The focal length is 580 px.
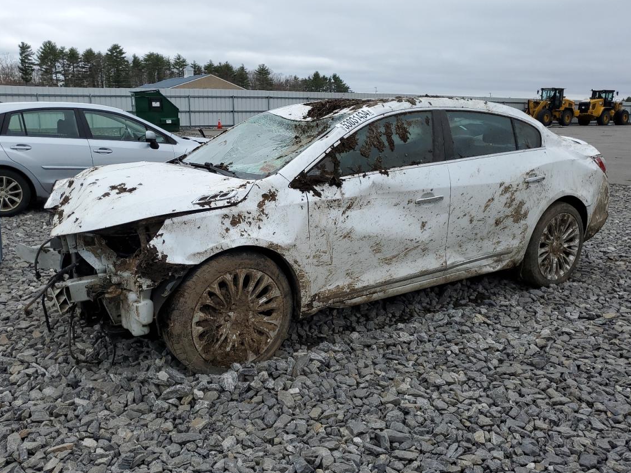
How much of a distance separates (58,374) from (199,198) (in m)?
1.44

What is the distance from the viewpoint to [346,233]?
3902 mm

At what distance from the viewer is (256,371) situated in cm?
357

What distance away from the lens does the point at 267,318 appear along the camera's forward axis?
370 cm

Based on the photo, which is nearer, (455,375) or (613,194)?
(455,375)

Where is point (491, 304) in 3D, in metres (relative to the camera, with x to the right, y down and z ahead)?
(1.49, 0.58, 4.99)

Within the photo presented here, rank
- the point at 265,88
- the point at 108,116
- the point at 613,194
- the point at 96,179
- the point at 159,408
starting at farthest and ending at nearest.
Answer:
1. the point at 265,88
2. the point at 613,194
3. the point at 108,116
4. the point at 96,179
5. the point at 159,408

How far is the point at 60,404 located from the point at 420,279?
2573 millimetres

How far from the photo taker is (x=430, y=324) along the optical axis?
4512 millimetres

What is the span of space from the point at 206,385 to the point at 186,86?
52405mm

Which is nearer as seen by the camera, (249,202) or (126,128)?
(249,202)

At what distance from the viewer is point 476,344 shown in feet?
13.7

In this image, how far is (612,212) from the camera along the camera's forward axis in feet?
30.8

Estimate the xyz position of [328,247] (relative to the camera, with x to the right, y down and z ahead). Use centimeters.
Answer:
(8, 7, 383)

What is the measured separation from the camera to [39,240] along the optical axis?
694cm

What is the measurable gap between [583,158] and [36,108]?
282 inches

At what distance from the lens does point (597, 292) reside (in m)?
5.32

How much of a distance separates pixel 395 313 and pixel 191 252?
6.67 feet

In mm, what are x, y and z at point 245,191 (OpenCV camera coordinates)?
(-421, -272, 3514)

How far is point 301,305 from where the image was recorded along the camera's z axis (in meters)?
3.85

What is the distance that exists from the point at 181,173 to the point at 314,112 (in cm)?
116

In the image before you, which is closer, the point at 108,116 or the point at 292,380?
the point at 292,380

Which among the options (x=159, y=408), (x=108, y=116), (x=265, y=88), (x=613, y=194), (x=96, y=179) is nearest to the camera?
(x=159, y=408)
